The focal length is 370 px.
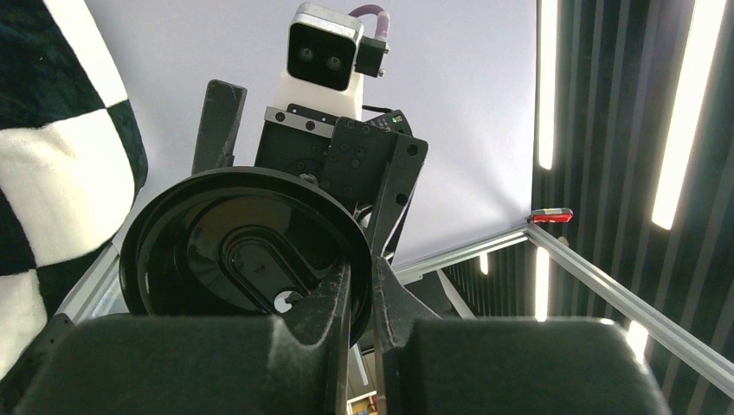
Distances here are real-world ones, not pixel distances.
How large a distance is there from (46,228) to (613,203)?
272.2 cm

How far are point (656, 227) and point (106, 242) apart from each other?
257.0 cm

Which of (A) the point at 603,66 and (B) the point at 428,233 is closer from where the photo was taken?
(B) the point at 428,233

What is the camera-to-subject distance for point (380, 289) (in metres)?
0.103

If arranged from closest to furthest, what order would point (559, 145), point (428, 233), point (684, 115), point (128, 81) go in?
1. point (128, 81)
2. point (428, 233)
3. point (684, 115)
4. point (559, 145)

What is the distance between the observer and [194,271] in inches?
5.63

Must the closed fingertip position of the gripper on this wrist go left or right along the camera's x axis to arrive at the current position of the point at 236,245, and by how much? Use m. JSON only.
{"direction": "left", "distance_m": 0.048}

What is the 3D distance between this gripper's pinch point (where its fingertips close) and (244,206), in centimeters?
5.0

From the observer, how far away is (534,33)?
2.410ft

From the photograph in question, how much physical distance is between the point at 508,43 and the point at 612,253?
90.02 inches

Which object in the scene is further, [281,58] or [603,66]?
[603,66]

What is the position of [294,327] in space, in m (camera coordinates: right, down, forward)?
(-0.015, 0.024, 0.078)

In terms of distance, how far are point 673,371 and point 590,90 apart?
1.770m

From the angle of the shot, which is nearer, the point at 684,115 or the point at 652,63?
the point at 684,115

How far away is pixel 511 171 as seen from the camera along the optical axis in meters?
0.874

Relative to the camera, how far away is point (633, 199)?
2.203 metres

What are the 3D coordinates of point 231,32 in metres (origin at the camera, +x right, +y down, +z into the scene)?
(-0.239, -0.312, 0.643)

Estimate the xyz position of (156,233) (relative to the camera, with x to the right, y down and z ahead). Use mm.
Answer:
(-74, 8, 129)

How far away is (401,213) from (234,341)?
19.4cm

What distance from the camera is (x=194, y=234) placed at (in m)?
0.138

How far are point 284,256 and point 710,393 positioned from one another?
2.845 metres

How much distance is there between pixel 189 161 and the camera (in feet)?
2.350

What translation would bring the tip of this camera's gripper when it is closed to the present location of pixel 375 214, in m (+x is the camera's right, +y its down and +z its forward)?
(0.006, -0.017, 0.070)

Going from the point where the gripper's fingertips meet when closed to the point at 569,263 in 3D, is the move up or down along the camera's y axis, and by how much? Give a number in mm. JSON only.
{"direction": "down", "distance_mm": 97}

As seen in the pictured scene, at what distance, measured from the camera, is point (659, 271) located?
7.094 ft

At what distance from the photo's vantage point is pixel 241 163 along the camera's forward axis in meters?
0.741

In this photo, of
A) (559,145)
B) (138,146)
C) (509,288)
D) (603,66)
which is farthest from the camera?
(509,288)
